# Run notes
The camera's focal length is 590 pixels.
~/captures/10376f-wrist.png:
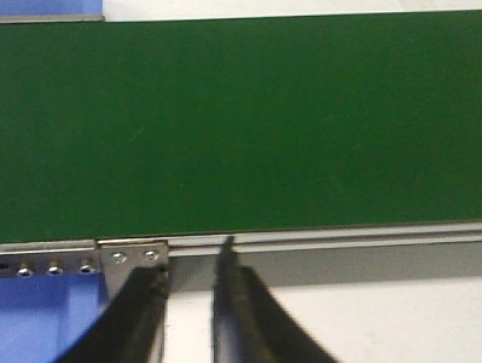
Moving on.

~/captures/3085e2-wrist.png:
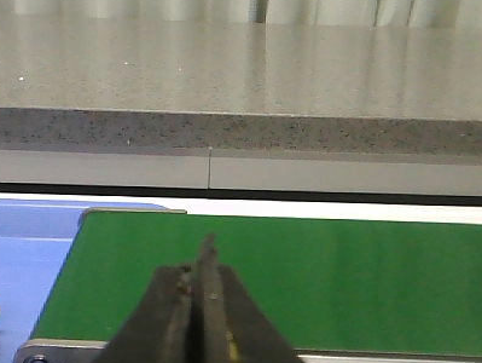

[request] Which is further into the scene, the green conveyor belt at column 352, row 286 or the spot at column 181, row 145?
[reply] the spot at column 181, row 145
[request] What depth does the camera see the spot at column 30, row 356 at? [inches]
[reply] 11.8 inches
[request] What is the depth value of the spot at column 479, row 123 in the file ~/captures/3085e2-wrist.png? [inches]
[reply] 24.1 inches
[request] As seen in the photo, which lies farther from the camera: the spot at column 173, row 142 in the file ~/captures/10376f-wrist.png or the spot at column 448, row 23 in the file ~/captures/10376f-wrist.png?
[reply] the spot at column 448, row 23 in the file ~/captures/10376f-wrist.png
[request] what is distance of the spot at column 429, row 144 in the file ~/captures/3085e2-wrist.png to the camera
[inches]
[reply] 24.4 inches
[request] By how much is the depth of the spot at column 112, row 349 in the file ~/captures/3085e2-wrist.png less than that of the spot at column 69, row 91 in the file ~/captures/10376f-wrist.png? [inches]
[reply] 9.6 inches
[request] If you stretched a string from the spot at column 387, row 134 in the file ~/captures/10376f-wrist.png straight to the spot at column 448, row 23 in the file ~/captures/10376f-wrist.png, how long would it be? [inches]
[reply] 4.0 inches
